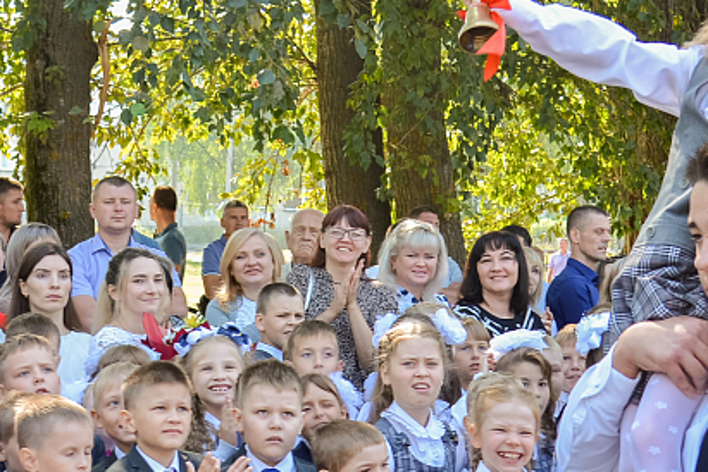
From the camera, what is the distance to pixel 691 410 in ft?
7.85

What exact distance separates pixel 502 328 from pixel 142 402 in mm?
2973

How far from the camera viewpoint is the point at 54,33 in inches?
413

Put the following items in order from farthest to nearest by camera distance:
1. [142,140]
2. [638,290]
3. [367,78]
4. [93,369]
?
[142,140]
[367,78]
[93,369]
[638,290]

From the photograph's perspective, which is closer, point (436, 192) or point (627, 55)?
point (627, 55)

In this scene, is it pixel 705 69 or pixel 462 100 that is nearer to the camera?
pixel 705 69

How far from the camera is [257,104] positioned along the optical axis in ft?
23.6

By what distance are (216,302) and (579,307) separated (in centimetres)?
201

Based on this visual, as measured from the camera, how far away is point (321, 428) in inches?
196

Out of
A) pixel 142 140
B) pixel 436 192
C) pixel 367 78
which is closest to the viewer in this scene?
pixel 367 78

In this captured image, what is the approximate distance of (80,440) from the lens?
4.42 m

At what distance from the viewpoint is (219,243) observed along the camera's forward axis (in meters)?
10.3

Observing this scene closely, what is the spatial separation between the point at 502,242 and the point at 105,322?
2091 millimetres

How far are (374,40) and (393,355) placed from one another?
111 inches

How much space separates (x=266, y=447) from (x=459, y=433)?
1.07 metres

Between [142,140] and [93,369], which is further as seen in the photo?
[142,140]

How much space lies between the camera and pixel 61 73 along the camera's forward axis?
10.4 meters

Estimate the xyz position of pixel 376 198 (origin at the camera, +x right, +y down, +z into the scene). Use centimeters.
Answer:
(16, -27, 1137)

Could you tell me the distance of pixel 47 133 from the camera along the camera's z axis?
35.1 ft

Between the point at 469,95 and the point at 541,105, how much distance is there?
1444 mm

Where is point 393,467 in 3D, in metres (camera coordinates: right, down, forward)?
(0.14, 0.81, 5.37)

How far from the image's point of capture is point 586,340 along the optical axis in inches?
173

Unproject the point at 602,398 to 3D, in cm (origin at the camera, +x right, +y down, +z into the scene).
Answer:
(41, 27, 253)
